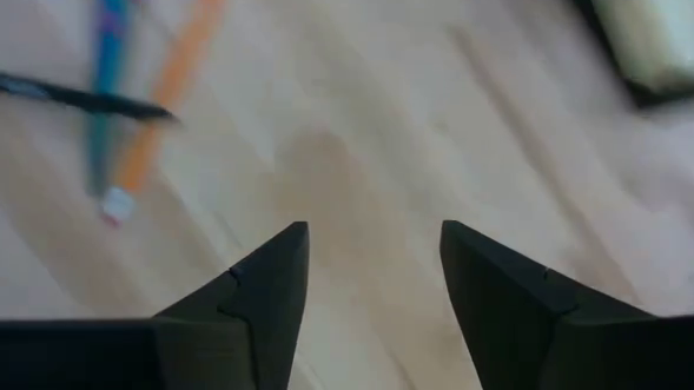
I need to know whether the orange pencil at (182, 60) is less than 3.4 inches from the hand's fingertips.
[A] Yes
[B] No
B
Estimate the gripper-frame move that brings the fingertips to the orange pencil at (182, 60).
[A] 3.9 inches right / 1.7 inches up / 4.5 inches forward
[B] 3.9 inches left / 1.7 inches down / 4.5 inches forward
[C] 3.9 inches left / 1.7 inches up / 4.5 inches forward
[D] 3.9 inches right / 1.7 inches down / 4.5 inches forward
C
